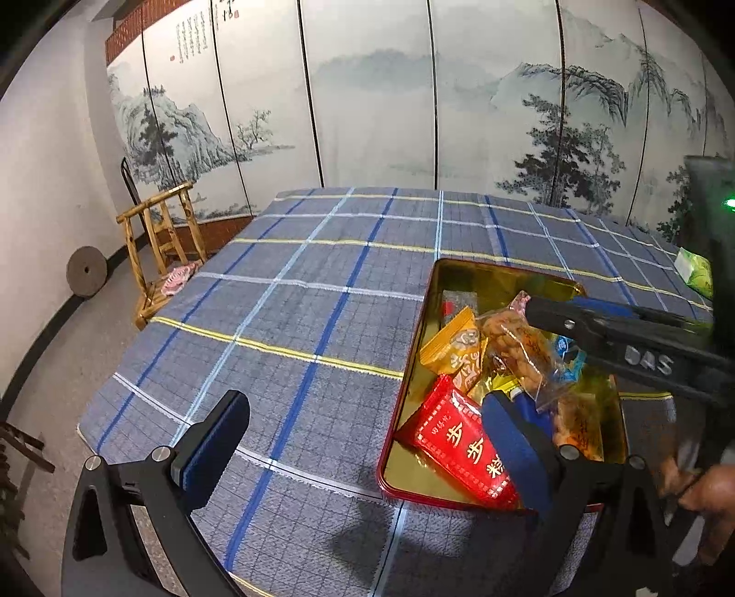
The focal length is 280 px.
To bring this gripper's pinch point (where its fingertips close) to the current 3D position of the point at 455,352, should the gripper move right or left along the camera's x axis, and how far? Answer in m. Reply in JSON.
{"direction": "right", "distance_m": 0.071}

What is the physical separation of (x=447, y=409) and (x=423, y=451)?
0.117 ft

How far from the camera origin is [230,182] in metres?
1.290

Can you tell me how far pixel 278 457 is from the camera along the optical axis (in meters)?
0.195

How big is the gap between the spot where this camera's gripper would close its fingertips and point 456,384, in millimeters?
109

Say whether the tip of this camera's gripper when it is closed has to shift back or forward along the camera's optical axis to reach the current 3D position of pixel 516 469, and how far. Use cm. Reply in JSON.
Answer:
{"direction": "back", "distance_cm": 5.7}

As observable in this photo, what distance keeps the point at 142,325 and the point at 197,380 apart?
0.961 m

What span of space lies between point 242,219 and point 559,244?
1528 mm

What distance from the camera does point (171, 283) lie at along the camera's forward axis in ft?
3.134

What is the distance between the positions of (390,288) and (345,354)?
0.109 m

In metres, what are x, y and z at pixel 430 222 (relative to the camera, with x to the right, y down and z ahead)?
(0.113, -0.158, 0.471)

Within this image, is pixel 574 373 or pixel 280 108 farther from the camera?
pixel 280 108

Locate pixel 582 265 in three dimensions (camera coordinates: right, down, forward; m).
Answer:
(0.349, -0.076, 0.354)

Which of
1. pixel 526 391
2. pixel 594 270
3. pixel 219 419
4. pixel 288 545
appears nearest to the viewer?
pixel 219 419

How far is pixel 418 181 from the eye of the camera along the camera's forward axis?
1.059 m

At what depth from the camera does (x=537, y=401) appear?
0.582 feet

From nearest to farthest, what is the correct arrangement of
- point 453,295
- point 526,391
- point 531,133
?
point 526,391 < point 453,295 < point 531,133

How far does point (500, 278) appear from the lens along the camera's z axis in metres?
0.282

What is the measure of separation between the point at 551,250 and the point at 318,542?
493 millimetres

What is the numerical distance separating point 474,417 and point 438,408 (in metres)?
0.028

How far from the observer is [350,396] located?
9.29 inches

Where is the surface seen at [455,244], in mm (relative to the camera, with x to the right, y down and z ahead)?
(135, -102, 405)

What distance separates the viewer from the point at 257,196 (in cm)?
132.1

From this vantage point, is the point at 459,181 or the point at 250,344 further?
the point at 459,181

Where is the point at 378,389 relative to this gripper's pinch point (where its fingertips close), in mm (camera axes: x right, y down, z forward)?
(11, 32, 108)

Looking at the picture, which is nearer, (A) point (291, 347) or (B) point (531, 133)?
(A) point (291, 347)

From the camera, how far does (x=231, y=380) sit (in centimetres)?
25.3
